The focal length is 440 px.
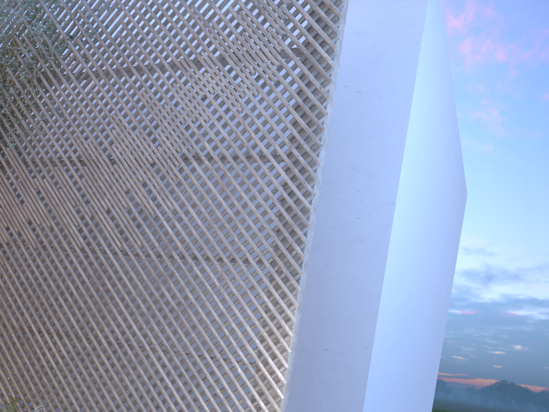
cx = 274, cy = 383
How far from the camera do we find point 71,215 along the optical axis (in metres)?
3.86

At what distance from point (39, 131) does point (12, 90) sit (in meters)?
0.53

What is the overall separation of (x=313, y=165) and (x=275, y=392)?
1.66m

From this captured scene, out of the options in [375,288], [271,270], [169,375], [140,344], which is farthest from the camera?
[140,344]

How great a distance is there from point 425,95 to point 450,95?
4.80ft

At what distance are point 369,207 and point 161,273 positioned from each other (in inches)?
76.0

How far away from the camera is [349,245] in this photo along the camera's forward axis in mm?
4030

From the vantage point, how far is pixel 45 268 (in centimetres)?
398

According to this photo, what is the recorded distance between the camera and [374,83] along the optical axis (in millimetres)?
3976

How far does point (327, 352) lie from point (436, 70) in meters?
3.13

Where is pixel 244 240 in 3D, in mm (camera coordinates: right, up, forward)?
(-311, 1473, 4534)

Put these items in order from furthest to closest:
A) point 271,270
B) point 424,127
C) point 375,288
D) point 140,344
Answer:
point 140,344, point 424,127, point 375,288, point 271,270

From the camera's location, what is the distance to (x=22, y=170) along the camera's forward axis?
13.4 feet

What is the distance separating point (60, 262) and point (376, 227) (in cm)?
285

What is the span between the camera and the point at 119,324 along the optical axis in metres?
3.74

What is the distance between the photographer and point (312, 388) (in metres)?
4.14

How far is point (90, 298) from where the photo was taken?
3.80 m

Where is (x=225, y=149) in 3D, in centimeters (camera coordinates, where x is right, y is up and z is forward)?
(-38, 181, 342)

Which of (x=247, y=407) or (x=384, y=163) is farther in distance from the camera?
(x=384, y=163)

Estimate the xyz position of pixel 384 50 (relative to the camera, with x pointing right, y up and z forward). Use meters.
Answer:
(0.98, 2.98, 3.94)

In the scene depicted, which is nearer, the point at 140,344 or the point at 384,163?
the point at 384,163

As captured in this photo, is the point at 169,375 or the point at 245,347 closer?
the point at 245,347

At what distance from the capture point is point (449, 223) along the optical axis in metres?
6.79
